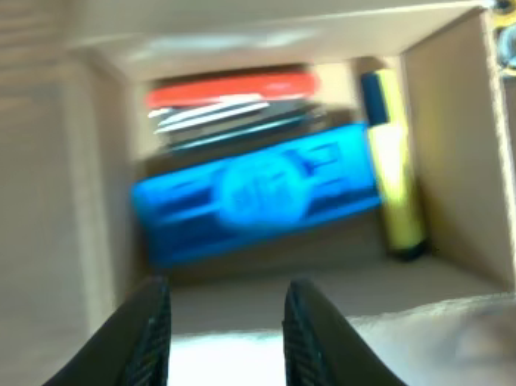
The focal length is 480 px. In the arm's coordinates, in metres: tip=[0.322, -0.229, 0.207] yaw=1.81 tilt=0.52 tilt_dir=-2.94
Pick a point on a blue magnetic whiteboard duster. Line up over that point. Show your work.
Blue magnetic whiteboard duster: pixel (243, 199)
Where the gripper would land: (213, 211)
Offset right in the picture ≈ 0.018 m
Offset up in the picture ≈ 0.008 m
Picture right, in the arm's axes = (cos(yaw), sin(yaw)) = (cos(1.81), sin(1.81)) = (-0.237, 0.972)
Picture up, in the arm's axes = (-sin(yaw), cos(yaw)) = (-0.972, -0.237)
Move = offset right · picture right + offset up · picture up = 0.018 · (-0.237, 0.972) + 0.008 · (-0.972, -0.237) = (-0.012, 0.016) m
Target = tip + move = (0.322, -0.229) + (-0.012, 0.016) = (0.310, -0.213) m
Distance to move = √((-0.012)² + 0.016²) = 0.02000 m
Lined up before moving (within 0.02 m)? 0.02000 ≥ 0.02, so no
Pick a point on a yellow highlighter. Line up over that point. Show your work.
Yellow highlighter: pixel (382, 93)
Where the gripper would land: (213, 211)
Offset right in the picture ≈ 0.102 m
Offset up in the picture ≈ 0.073 m
Picture right, in the arm's axes = (cos(yaw), sin(yaw)) = (cos(1.81), sin(1.81)) = (-0.237, 0.972)
Picture up, in the arm's axes = (-sin(yaw), cos(yaw)) = (-0.972, -0.237)
Move = offset right · picture right + offset up · picture up = 0.102 · (-0.237, 0.972) + 0.073 · (-0.972, -0.237) = (-0.095, 0.082) m
Target = tip + move = (0.322, -0.229) + (-0.095, 0.082) = (0.227, -0.147) m
Distance to move = √((-0.095)² + 0.082²) = 0.125 m
Lined up before moving (within 0.02 m)? 0.125 ≥ 0.02, so no
